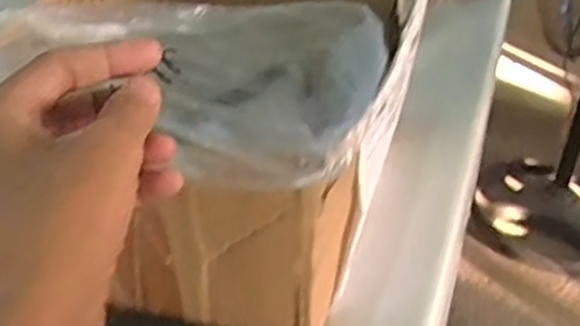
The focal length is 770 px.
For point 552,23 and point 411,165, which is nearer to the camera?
point 411,165

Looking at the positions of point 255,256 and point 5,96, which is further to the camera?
point 255,256

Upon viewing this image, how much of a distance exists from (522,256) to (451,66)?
3.054ft

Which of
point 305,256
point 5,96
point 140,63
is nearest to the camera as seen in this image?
point 5,96

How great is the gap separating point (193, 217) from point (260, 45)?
0.199 metres

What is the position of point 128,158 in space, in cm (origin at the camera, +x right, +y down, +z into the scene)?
(-5.3, -0.1, 25.9)

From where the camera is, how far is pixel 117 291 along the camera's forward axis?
53.5 centimetres

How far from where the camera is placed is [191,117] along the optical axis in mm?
443

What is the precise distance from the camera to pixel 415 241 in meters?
0.653

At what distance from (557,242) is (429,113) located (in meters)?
1.049

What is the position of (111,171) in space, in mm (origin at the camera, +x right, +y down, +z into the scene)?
(-56, 3, 248)

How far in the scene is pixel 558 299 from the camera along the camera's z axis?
1556 millimetres

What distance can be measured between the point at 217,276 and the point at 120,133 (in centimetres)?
24.9

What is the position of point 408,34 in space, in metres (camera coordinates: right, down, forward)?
(0.084, -0.092, 0.546)

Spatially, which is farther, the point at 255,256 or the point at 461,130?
the point at 461,130

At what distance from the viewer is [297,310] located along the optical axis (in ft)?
1.643

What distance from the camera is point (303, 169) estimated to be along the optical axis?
42.3 centimetres

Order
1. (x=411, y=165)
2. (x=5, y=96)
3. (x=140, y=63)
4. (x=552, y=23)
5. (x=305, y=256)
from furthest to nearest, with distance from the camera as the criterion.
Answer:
(x=552, y=23) → (x=411, y=165) → (x=305, y=256) → (x=140, y=63) → (x=5, y=96)

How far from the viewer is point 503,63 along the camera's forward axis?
7.254ft

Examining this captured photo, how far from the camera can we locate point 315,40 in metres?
0.599

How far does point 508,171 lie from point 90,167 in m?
1.669

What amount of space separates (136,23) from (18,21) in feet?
0.280

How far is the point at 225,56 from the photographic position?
2.021 ft
